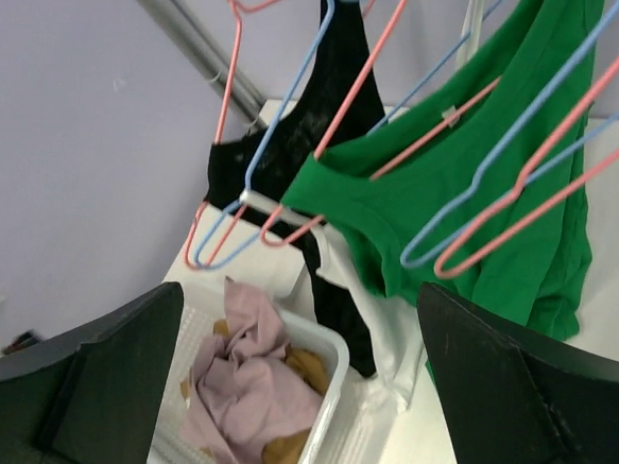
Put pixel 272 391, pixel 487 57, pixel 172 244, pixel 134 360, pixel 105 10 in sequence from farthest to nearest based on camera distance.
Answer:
pixel 172 244
pixel 105 10
pixel 272 391
pixel 487 57
pixel 134 360

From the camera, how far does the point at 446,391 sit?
0.401ft

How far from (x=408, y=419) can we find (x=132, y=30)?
0.79 metres

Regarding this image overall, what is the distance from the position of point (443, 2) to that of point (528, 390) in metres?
0.58

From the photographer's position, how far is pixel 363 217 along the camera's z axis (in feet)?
1.21

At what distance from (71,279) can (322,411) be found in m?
0.56

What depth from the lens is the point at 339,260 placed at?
413 mm

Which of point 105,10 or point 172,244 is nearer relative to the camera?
point 105,10

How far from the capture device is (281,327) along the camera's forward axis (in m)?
0.57

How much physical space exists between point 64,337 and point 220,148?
275 millimetres

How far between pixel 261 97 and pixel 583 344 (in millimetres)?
805

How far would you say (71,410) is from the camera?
78 millimetres

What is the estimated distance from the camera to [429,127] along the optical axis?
0.34 m

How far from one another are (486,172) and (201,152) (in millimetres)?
694

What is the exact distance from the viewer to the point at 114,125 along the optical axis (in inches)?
30.19

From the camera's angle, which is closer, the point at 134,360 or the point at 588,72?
the point at 134,360

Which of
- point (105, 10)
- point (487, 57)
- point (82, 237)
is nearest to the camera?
point (487, 57)

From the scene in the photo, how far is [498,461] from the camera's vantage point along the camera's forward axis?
0.296ft

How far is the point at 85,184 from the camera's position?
2.471 ft

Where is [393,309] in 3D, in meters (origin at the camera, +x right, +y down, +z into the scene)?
(0.103, 0.096, 0.513)

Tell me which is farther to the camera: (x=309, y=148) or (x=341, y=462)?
(x=341, y=462)

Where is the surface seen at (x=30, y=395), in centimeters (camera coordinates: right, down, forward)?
(-4.6, 2.7, 6.6)

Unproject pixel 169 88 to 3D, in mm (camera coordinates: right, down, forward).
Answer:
(-283, -289, 834)
